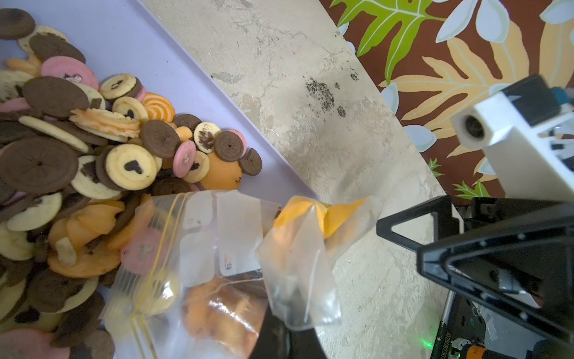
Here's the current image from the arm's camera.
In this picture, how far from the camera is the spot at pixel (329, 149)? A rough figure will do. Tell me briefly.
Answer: About 298 millimetres.
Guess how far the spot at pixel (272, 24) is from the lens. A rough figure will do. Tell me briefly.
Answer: About 318 millimetres.
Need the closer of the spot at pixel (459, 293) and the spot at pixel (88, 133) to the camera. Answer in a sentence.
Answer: Pretty sure it's the spot at pixel (459, 293).
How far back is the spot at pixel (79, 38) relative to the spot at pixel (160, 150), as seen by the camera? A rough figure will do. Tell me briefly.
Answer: by 31 millimetres
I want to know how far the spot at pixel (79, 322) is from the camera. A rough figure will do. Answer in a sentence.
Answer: I'd say 128 millimetres.
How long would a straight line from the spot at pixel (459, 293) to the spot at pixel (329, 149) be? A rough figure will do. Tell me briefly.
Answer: 214 millimetres
